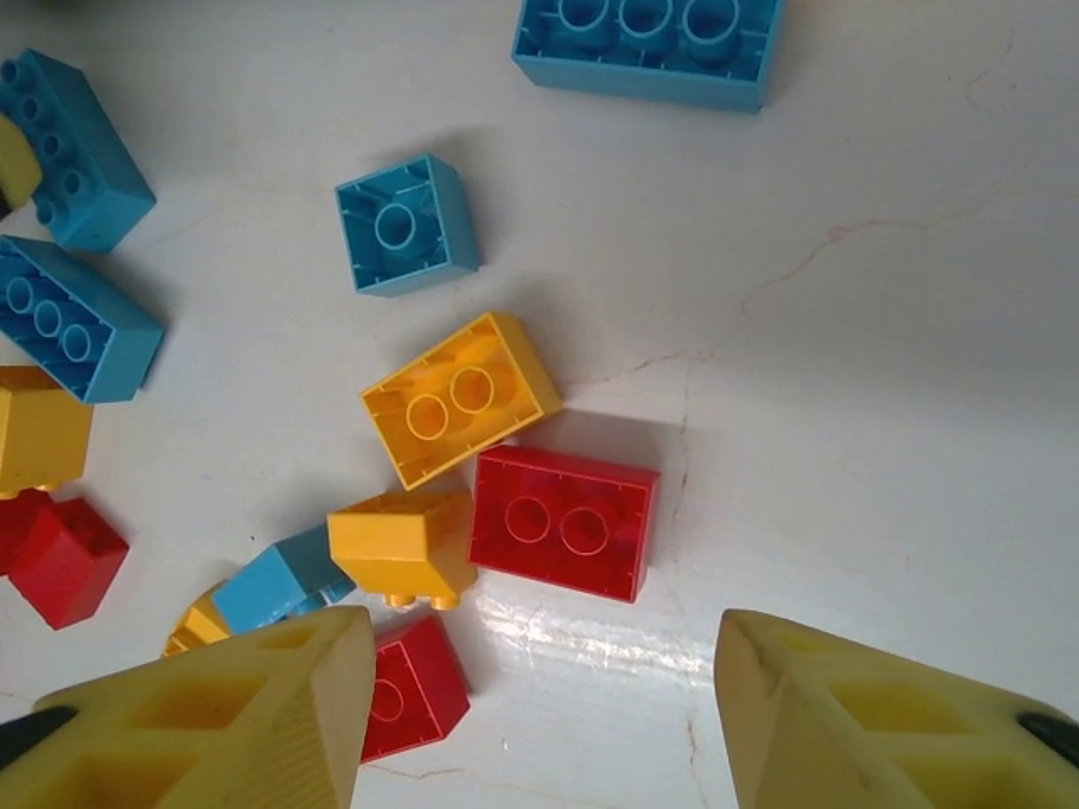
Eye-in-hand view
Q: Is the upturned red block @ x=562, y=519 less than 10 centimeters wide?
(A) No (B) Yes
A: (B)
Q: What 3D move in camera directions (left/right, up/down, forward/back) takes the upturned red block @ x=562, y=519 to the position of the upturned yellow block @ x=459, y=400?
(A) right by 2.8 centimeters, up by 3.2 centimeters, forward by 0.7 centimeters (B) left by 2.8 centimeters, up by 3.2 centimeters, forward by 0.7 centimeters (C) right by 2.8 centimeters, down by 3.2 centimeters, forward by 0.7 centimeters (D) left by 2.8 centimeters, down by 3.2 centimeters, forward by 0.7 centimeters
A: (B)
